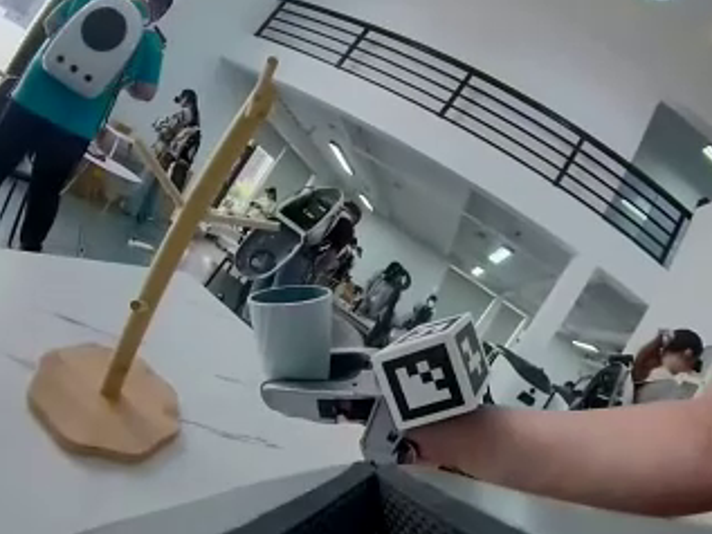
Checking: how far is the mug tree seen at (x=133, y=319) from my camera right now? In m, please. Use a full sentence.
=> The mug tree seen at (x=133, y=319) has a depth from the camera of 0.269 m.
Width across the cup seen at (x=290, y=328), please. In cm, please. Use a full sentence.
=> The true width of the cup seen at (x=290, y=328) is 7.1 cm.
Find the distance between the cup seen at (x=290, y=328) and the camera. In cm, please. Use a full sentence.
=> The camera is separated from the cup seen at (x=290, y=328) by 28.9 cm.
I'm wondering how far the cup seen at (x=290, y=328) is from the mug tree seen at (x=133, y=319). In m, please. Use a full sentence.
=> The 3D distance between the mug tree seen at (x=133, y=319) and the cup seen at (x=290, y=328) comes to 0.146 m.
